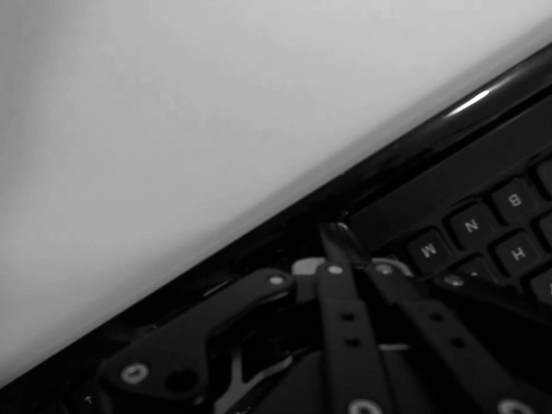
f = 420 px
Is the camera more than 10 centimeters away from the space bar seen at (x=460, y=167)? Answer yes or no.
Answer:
Yes
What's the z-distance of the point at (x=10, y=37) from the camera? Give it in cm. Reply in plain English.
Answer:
From the viewpoint of this photo, the point at (x=10, y=37) is 16.3 centimeters away.
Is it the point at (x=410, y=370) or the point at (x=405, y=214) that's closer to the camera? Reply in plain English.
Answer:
Of the point at (x=410, y=370) and the point at (x=405, y=214), the lower depth value goes to the point at (x=410, y=370).
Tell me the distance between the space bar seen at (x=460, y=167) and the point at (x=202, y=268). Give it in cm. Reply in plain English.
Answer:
Measured point to point, the space bar seen at (x=460, y=167) and the point at (x=202, y=268) are 10.9 centimeters apart.
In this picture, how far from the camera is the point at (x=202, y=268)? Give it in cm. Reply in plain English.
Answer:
The depth of the point at (x=202, y=268) is 17.2 centimeters.
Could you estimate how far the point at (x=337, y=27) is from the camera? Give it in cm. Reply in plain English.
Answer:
The estimated depth of the point at (x=337, y=27) from the camera is 16.8 centimeters.
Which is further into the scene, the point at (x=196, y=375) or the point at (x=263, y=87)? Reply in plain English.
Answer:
Of the point at (x=196, y=375) and the point at (x=263, y=87), the more distant from the viewpoint is the point at (x=263, y=87).
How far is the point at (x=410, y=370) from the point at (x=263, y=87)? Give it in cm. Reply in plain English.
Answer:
The estimated distance from the point at (x=263, y=87) to the point at (x=410, y=370) is 12.0 centimeters.
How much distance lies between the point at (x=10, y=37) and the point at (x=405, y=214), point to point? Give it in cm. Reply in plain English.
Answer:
Going straight from the point at (x=10, y=37) to the point at (x=405, y=214) covers 17.1 centimeters.
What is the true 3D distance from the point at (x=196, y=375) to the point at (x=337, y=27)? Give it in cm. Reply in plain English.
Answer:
The vector from the point at (x=196, y=375) to the point at (x=337, y=27) has a length of 14.0 centimeters.
